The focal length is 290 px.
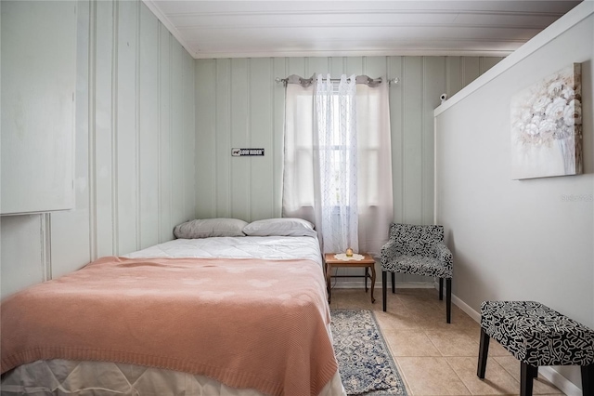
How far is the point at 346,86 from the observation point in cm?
356

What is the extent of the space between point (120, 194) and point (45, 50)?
117cm

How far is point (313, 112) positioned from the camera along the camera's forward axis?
360cm

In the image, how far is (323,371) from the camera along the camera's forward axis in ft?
3.73

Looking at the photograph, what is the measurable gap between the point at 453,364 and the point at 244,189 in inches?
108

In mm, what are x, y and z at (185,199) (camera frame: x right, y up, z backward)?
(-1331, -17, -3461)

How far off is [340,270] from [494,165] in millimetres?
2035

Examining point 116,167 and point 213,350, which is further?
point 116,167

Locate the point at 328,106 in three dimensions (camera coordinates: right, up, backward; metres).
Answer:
(0.38, 1.12, -3.55)

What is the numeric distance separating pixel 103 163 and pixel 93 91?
19.1 inches

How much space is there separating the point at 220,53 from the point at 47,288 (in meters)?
3.26

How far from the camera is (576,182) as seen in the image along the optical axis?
5.43 feet

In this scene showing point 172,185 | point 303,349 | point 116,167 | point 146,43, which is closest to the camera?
point 303,349

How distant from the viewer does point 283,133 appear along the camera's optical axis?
3.70m

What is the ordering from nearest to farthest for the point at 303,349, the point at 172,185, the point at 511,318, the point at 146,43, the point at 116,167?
the point at 303,349 → the point at 511,318 → the point at 116,167 → the point at 146,43 → the point at 172,185

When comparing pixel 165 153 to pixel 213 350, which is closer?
pixel 213 350

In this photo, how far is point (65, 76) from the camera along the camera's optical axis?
1.43 meters

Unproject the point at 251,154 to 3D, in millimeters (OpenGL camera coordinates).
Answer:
(-585, 550, -3705)

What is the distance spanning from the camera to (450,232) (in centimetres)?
329

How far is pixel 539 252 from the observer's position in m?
1.95

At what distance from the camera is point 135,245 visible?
2.49 meters

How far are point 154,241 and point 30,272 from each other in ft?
4.07

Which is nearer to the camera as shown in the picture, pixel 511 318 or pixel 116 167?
pixel 511 318
